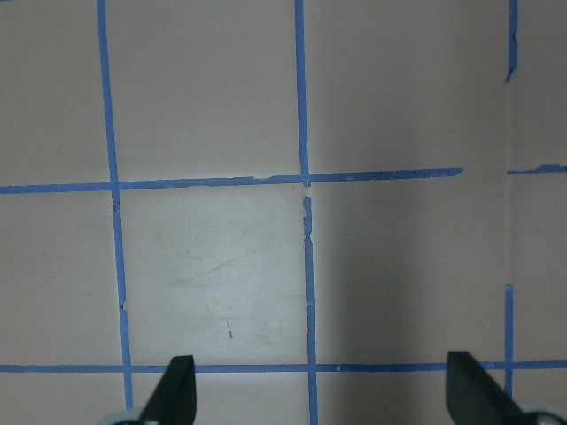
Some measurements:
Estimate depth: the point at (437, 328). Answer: 50.3 cm.
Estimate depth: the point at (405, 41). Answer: 47.4 cm.
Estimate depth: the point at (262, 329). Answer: 51.7 cm.
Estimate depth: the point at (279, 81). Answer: 48.7 cm.
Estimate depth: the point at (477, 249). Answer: 49.1 cm.
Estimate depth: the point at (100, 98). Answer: 50.2 cm.
